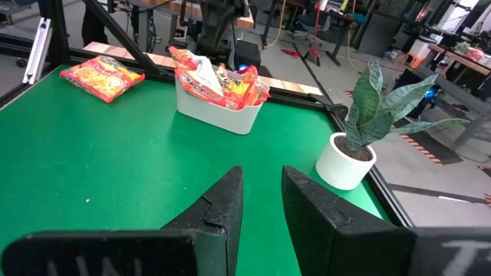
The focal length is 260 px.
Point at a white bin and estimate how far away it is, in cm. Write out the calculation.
Pixel: (234, 121)
Edges: (176, 98), (254, 120)
Span in pixels = sqrt((254 - 176)^2 + (120 - 98)^2) = 81 px
True span: about 17.5 cm
Distance from the camera = focal length * true span / span in pixels = 260 * 17.5 / 81 = 56.2 cm
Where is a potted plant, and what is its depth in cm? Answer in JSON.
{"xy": [347, 160], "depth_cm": 45.3}
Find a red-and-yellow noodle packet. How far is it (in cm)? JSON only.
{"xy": [101, 76], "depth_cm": 54.3}
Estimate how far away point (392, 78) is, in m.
3.92
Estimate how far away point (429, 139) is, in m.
2.90
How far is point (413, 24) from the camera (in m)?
4.26
